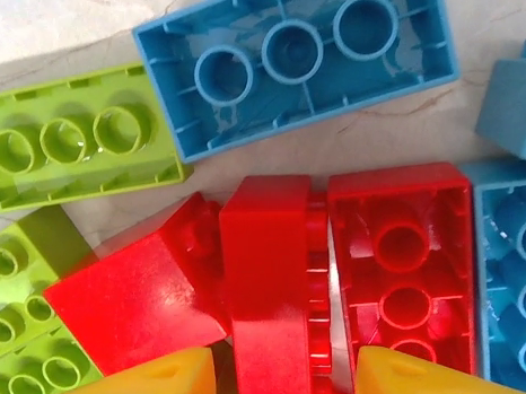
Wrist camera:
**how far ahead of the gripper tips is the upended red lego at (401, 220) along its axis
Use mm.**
Approx. 24mm

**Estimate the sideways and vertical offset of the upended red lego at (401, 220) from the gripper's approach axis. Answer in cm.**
Right: 2.7cm; up: 2.3cm

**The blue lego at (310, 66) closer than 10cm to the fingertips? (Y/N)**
Y

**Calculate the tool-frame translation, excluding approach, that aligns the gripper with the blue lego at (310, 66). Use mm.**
Right: 6mm; up: 56mm

